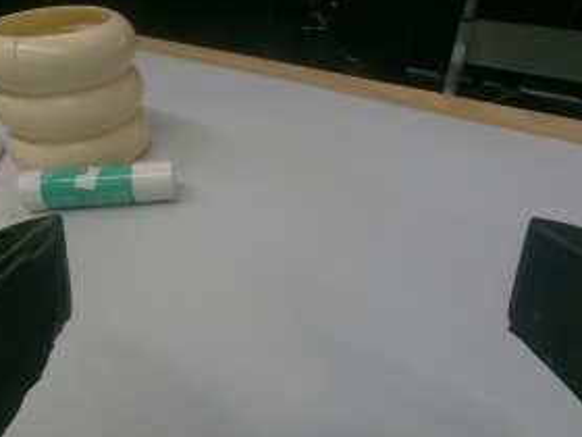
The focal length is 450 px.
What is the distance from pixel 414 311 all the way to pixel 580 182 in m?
0.179

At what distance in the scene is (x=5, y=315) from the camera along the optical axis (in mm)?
61

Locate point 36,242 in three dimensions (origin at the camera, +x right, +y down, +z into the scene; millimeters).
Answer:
(-42, 4, 71)

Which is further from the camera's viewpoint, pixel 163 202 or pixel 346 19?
pixel 346 19

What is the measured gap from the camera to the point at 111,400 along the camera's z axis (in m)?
0.181

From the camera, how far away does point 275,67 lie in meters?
0.549

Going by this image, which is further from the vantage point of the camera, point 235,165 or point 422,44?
point 422,44

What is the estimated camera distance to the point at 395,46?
183.0 cm

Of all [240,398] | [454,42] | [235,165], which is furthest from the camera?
[454,42]

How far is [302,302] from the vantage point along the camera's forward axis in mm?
227

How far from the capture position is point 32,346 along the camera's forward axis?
6.9 centimetres

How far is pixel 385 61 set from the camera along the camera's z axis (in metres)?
1.899

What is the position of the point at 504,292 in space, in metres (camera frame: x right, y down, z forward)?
(0.105, 0.037, 0.238)

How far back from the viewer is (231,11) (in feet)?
4.919

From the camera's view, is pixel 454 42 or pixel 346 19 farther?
pixel 346 19

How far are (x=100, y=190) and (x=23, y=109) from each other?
69 millimetres

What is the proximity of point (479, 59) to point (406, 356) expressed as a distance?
1.675m

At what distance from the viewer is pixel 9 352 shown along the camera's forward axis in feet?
0.206

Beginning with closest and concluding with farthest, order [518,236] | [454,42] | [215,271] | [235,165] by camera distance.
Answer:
1. [215,271]
2. [518,236]
3. [235,165]
4. [454,42]

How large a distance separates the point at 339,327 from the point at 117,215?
154 mm

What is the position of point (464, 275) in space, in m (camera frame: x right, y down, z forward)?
(0.090, 0.030, 0.247)

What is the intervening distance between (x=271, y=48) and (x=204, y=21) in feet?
1.054

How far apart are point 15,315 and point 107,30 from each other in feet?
0.825
